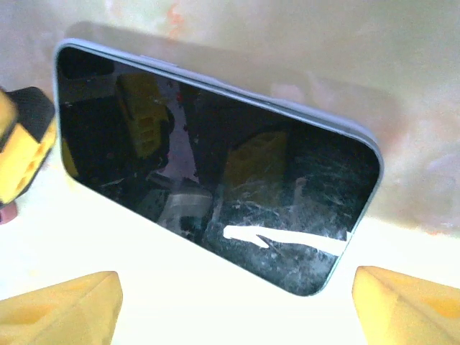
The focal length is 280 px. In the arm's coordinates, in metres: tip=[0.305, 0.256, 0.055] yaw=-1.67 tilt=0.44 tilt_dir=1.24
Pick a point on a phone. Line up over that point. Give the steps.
Phone: pixel (202, 154)
Going straight down, the gripper lands at: (265, 236)
Offset right in the image ≈ -0.028 m
Offset up in the image ≈ 0.033 m
Image right, in the arm's axes = (cos(yaw), sin(yaw)) = (cos(-1.67), sin(-1.67)) = (-0.099, -0.995)
Image up, in the arm's axes = (-sin(yaw), cos(yaw)) = (0.995, -0.099)
Move = offset right * image right + offset up * image up = -0.028 * (-0.099, -0.995) + 0.033 * (0.995, -0.099) = (0.036, 0.025) m
Goal = tip + move = (0.305, 0.256) + (0.036, 0.025) = (0.341, 0.281) m
Distance to move = sqrt(0.036^2 + 0.025^2) = 0.044 m
Lined up before the move (within 0.02 m)? 0.044 >= 0.02, so no
